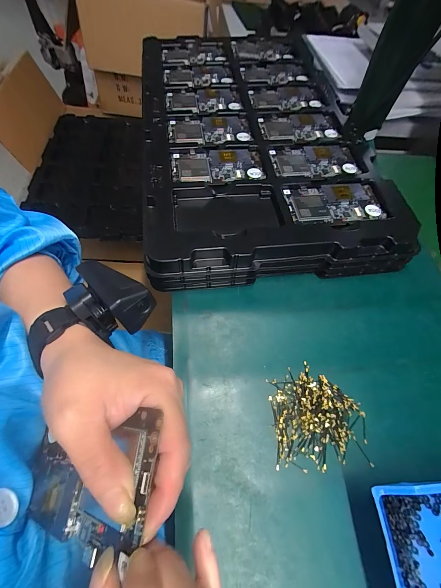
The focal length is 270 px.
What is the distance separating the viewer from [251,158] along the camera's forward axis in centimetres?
39.0

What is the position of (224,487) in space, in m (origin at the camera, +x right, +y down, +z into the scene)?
(0.003, 0.167, 0.230)

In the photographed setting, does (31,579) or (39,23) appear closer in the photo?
(31,579)

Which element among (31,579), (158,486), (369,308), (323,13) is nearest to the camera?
(158,486)

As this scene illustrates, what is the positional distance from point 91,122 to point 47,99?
15.4 cm

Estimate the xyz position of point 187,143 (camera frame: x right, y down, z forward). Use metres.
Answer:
(-0.048, -0.220, 0.389)

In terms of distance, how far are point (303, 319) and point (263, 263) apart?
0.264 feet

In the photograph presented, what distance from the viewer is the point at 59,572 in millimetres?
162

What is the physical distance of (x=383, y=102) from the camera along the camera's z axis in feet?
1.365

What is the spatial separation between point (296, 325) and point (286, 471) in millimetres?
144

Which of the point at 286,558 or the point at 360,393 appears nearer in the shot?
the point at 286,558

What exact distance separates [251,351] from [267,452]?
0.095 m

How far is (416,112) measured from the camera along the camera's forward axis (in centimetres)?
53.1

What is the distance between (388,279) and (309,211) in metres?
0.138

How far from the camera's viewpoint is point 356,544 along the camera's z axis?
21.8 centimetres

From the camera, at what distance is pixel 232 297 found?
0.320 meters

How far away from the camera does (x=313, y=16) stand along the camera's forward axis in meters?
0.671

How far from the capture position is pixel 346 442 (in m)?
0.253

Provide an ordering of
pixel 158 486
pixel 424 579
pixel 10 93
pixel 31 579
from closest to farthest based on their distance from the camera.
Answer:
pixel 158 486
pixel 31 579
pixel 424 579
pixel 10 93

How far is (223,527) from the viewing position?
219 millimetres

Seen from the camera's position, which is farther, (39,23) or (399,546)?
(39,23)

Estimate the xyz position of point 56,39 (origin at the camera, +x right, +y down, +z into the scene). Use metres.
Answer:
(-0.843, -1.303, 1.370)

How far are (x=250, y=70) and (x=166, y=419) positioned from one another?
24.84 inches
